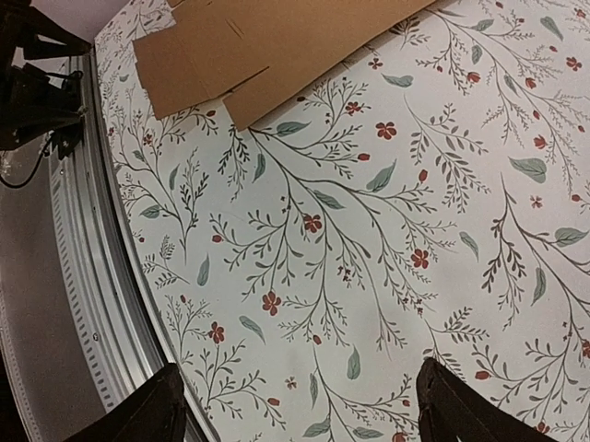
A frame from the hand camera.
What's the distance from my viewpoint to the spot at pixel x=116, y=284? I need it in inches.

12.7

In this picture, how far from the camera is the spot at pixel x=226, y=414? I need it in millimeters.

249

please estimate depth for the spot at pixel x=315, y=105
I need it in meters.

0.267

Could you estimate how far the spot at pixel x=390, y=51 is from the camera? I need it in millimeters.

250

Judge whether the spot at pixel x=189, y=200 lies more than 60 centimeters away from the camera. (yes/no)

No.

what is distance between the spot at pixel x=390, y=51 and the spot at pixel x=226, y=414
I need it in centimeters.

36.7

